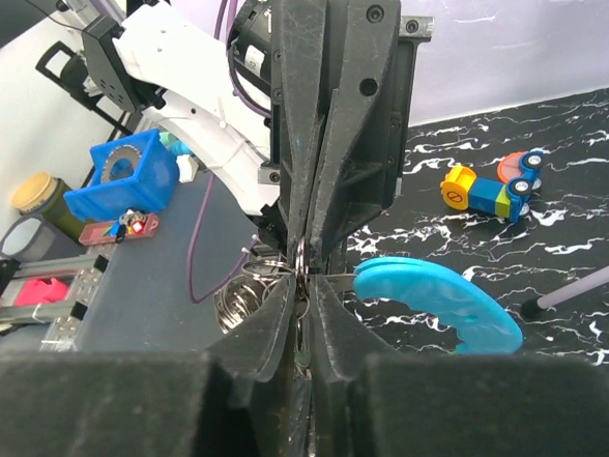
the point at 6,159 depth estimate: 2154 millimetres
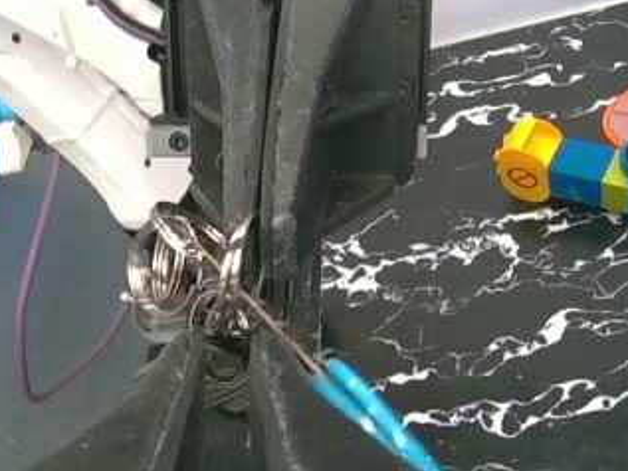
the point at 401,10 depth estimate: 203 millimetres
